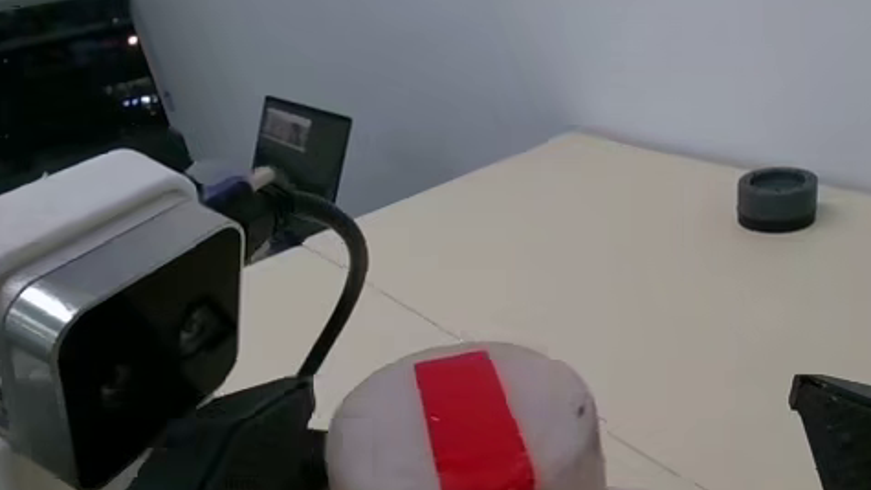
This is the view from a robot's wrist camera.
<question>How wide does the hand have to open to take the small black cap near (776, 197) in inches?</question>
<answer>roughly 2.5in</answer>
